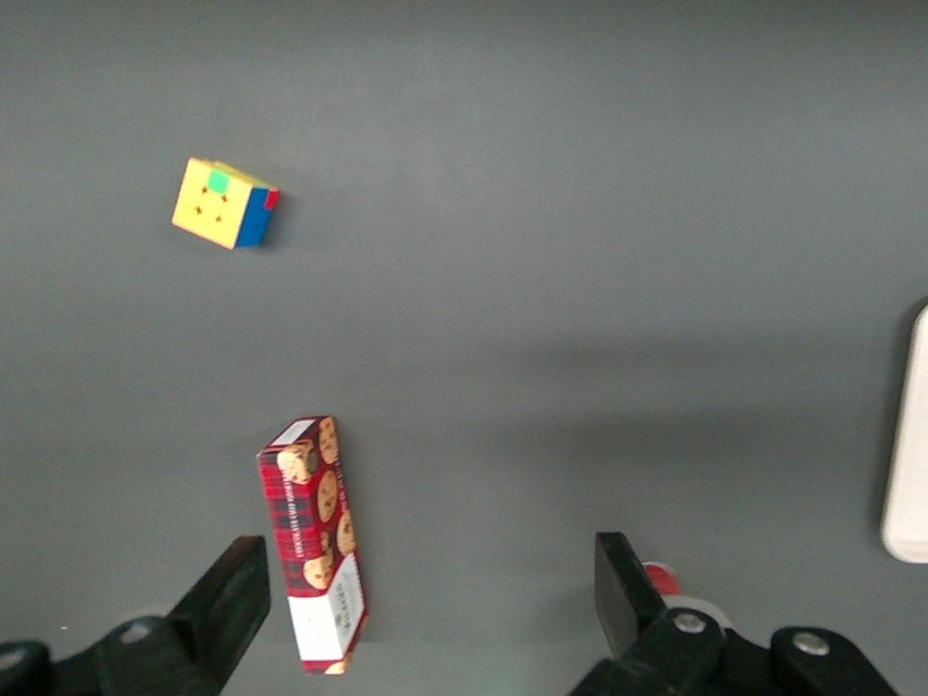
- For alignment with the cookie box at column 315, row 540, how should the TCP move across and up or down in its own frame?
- Move the gripper 12.4 cm left and 17.0 cm down.
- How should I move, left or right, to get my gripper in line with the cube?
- My answer: left.
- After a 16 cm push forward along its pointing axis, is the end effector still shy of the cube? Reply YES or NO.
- YES
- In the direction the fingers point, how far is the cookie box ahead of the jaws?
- I'd say 32.1 cm.
